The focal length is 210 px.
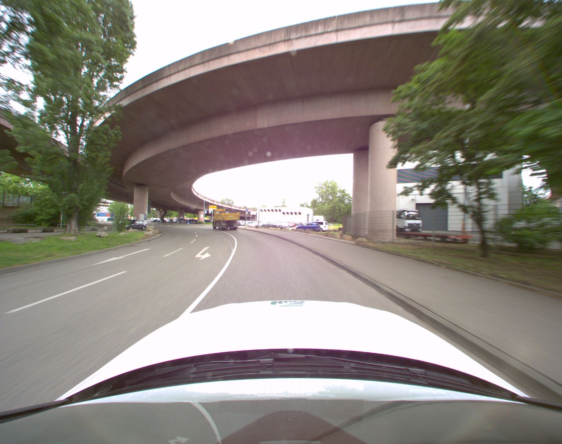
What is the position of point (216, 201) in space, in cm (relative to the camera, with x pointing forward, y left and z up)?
(7134, 2332, 658)

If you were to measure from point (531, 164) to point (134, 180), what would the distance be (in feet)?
134

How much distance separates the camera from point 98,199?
15.8 m

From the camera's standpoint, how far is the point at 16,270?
7.02 m

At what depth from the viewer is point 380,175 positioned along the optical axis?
15.4 meters

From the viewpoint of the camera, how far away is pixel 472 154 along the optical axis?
885 cm

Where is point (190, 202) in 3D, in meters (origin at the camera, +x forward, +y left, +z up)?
(62.83, 28.30, 5.41)

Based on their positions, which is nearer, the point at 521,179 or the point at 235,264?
the point at 521,179

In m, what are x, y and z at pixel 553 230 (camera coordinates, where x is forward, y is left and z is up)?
(8.44, -10.77, -0.39)

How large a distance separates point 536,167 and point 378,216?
38.5 ft

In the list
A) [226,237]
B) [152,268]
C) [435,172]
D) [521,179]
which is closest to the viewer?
[521,179]

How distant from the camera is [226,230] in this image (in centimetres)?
3014

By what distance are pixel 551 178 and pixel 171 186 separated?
40905 mm

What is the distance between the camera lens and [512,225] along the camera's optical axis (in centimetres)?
968

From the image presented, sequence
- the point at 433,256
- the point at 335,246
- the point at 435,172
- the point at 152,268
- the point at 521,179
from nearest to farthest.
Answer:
the point at 521,179 < the point at 152,268 < the point at 433,256 < the point at 435,172 < the point at 335,246

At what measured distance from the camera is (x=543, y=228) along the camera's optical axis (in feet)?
30.1

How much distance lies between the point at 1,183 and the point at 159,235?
13760mm

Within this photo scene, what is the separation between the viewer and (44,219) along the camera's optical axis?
2433cm

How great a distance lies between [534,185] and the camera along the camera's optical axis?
4059 mm

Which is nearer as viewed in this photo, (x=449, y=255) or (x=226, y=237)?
(x=449, y=255)

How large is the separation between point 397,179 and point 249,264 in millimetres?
13473

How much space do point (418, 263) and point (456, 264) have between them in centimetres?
99

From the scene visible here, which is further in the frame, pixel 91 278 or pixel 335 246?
pixel 335 246
